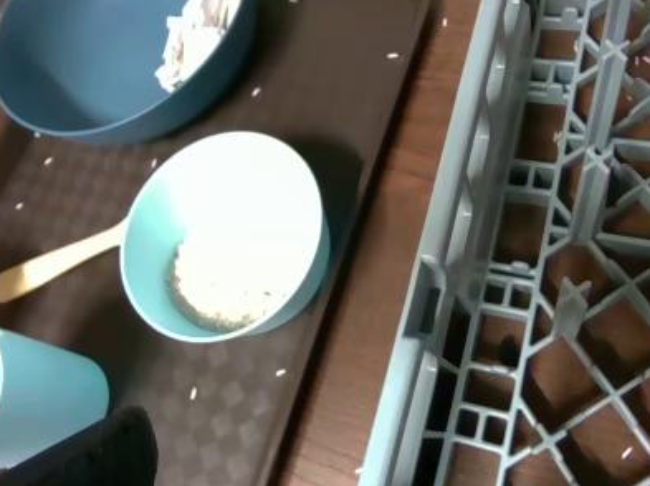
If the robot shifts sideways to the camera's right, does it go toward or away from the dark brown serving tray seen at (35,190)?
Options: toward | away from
away from

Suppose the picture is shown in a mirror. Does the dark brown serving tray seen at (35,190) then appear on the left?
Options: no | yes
no

